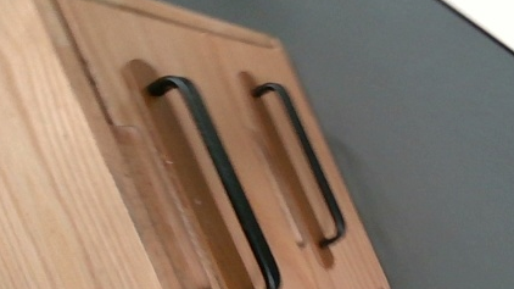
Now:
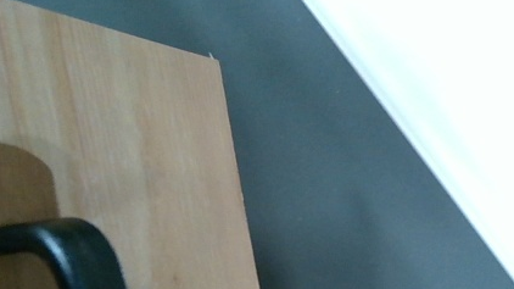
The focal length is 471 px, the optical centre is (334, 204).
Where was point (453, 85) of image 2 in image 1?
out of view
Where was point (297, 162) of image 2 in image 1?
[361, 44]
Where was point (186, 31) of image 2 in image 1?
out of view
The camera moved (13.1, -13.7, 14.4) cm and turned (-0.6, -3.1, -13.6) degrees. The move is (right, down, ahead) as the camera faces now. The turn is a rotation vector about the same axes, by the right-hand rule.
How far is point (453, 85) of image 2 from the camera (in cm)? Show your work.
In image 1: out of view, so can't triangulate
Estimated depth ≈ 32.3 cm
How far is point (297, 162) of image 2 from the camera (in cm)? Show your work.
In image 1: (361, 44)
Lens distortion: small
Without the rotation = (361, 44) rotated by (0.6, 3.1, 13.6) degrees = (425, 51)
Disparity in x = 425 − 297 = 128 px
Pixels from centre = 425 − 334 = 91 px
Depth = (focal length × move right − pixels from centre × move ahead) / disparity = (471 × 13.1 − 91 × 14.4) / 128 = (6170.1 − 1310.4) / 128 = 4859.7 / 128 = 38.0 cm
